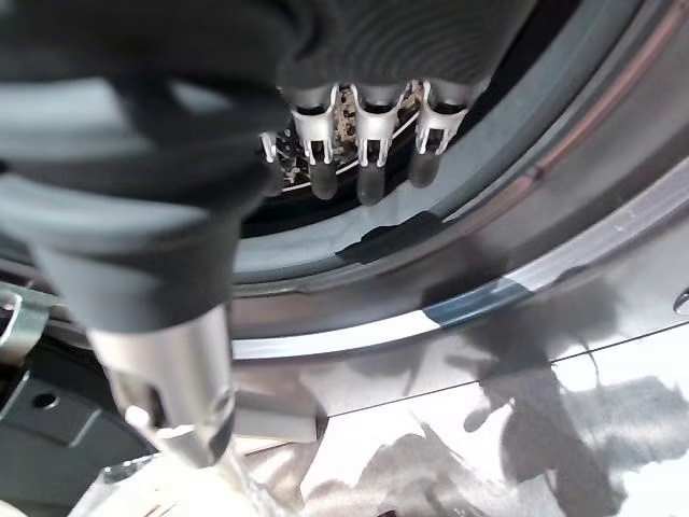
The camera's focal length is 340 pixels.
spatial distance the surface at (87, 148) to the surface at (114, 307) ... 1.1 inches.
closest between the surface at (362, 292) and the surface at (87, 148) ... The surface at (87, 148).
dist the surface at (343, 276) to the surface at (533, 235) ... 4.2 inches.
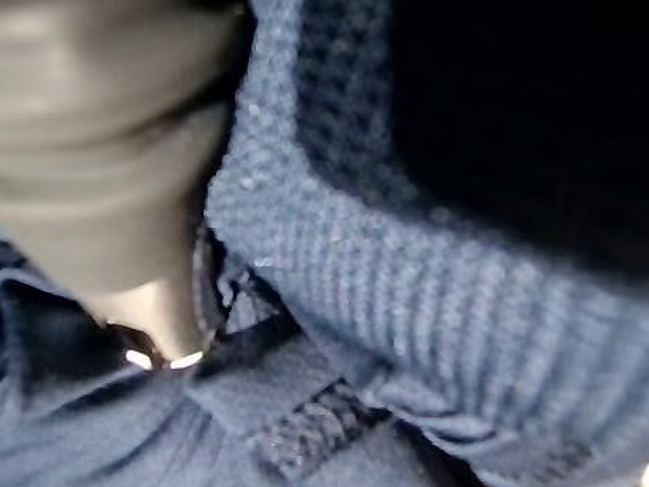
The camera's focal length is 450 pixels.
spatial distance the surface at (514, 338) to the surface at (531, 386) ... 0.4 inches.
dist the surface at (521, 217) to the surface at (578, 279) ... 0.5 inches.
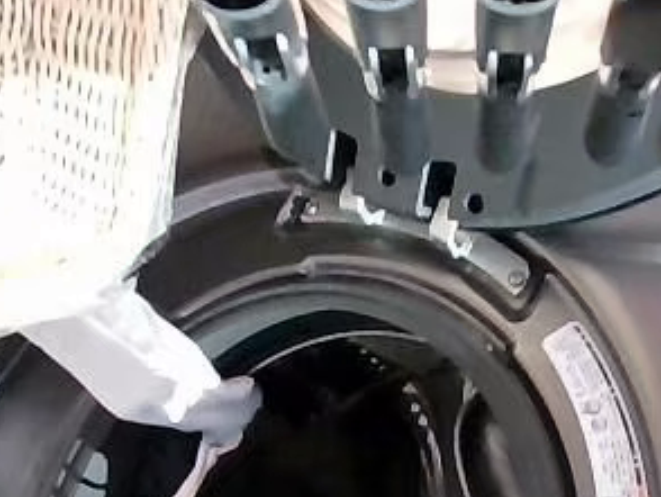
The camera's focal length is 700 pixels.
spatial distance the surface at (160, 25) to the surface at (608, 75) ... 9.0 inches.
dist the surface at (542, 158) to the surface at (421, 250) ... 3.7 inches.
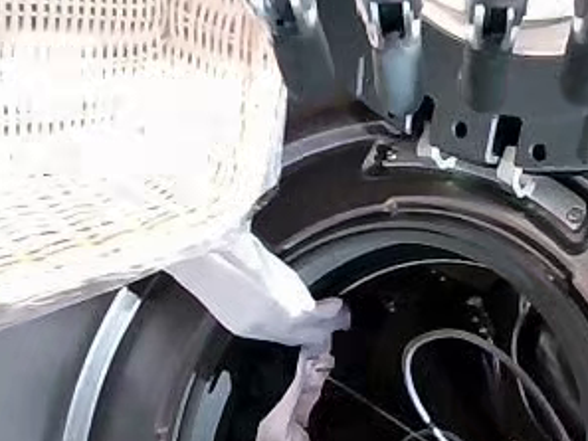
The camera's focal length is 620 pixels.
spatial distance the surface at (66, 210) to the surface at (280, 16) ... 9.5 inches.
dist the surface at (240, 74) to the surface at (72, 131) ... 3.6 inches.
